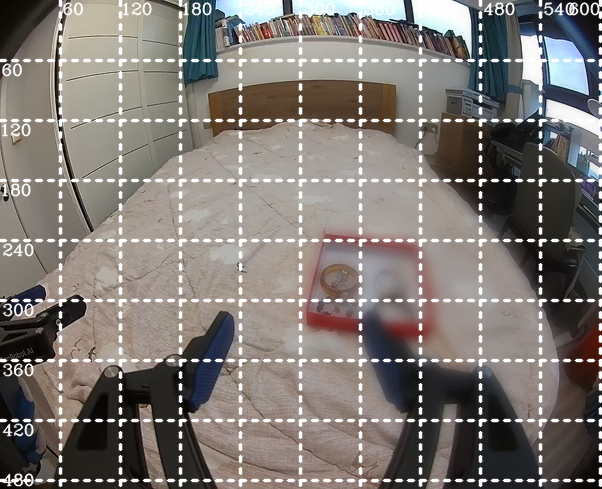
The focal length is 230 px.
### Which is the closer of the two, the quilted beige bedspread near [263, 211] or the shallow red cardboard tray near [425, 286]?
The shallow red cardboard tray

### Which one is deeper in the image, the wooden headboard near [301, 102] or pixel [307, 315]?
The wooden headboard near [301, 102]

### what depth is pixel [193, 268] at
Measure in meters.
0.466 metres

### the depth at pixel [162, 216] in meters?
0.678 metres

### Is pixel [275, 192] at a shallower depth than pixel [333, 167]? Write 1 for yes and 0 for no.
1

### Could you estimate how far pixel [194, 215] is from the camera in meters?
0.654 metres

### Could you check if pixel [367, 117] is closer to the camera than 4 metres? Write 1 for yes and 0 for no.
1

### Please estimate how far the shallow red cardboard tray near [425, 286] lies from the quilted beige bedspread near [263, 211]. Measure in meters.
0.470 metres

